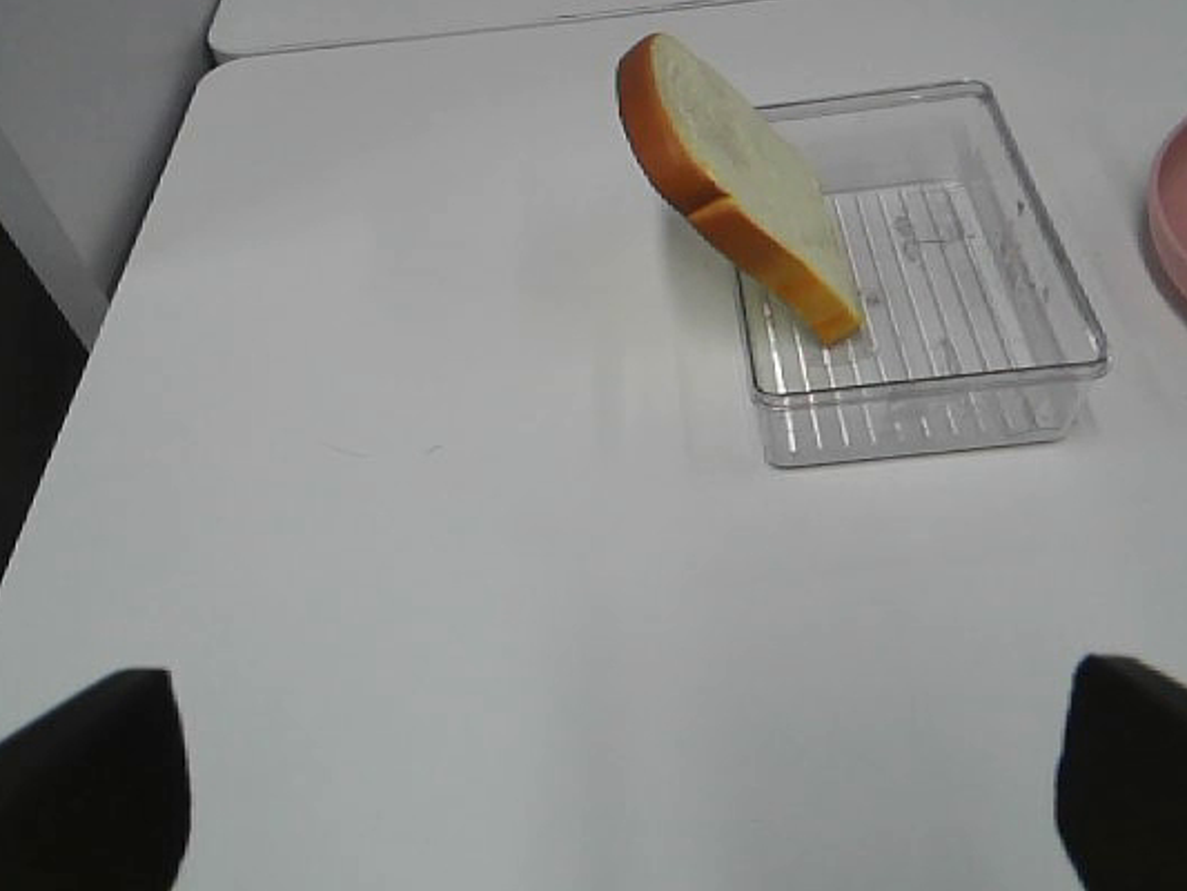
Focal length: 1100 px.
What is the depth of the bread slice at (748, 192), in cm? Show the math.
Actual span ≈ 14.5 cm
Edges: (620, 64), (861, 305)
Span in the image = √((861 - 620)² + (305 - 64)²) = 341 px
Depth = focal length × actual span / span in the image = 1100 × 14.5 / 341 = 46.8 cm
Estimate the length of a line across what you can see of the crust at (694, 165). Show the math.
Actual span ≈ 14.9 cm
Edges: (619, 61), (824, 345)
Span in the image = √((824 - 619)² + (345 - 61)²) = 350 px
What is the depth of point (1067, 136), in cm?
56.6
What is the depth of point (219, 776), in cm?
38.6
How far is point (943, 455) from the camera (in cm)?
44.4
